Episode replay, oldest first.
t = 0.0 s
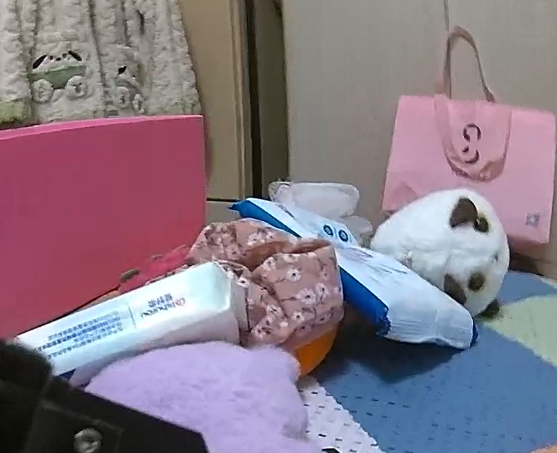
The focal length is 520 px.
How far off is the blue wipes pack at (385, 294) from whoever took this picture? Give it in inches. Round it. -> ~9 inches
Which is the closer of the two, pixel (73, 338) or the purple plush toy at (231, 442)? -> The purple plush toy at (231, 442)
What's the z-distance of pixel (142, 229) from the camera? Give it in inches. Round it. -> ~14 inches
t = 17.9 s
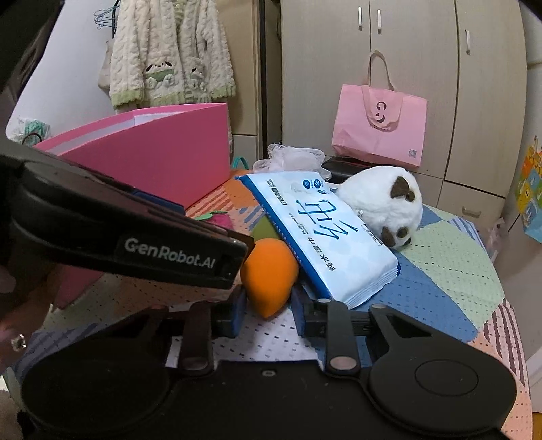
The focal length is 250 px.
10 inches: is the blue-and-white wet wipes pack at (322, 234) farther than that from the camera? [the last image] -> Nope
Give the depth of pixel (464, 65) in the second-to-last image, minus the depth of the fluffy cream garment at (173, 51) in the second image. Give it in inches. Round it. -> 10 inches
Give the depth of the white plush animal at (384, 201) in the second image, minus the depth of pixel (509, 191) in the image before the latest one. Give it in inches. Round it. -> -28 inches
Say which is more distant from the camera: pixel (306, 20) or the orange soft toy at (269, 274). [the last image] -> Pixel (306, 20)
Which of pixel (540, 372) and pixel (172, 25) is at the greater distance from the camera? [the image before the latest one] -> Pixel (172, 25)
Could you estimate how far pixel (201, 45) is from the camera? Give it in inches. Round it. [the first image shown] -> ~51 inches
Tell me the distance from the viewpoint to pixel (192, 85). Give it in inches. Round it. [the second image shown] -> ~34 inches
